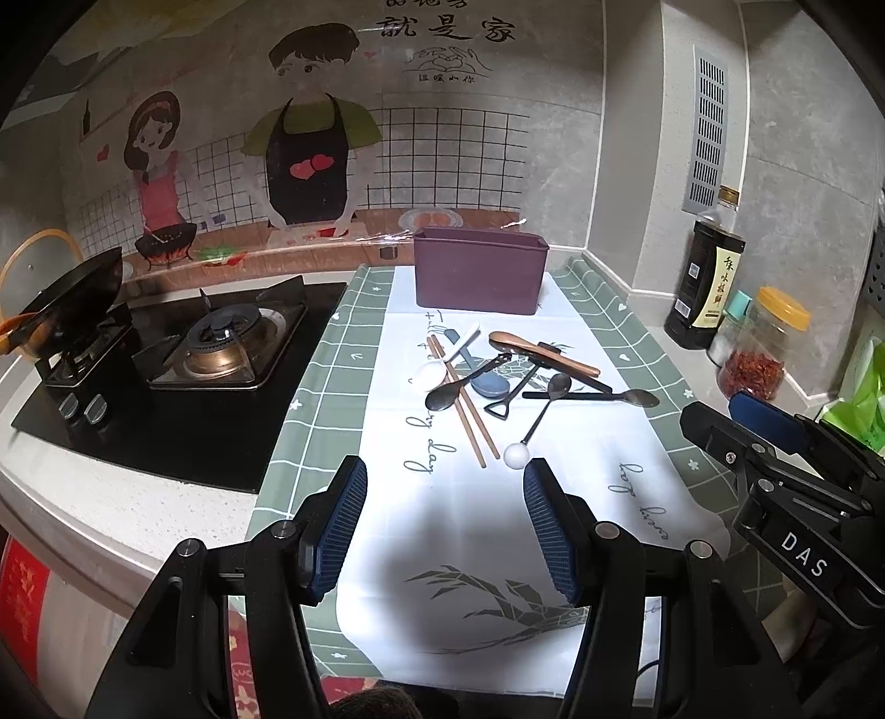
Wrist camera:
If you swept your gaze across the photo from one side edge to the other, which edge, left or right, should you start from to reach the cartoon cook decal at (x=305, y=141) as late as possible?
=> right
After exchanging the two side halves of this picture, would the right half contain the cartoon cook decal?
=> yes
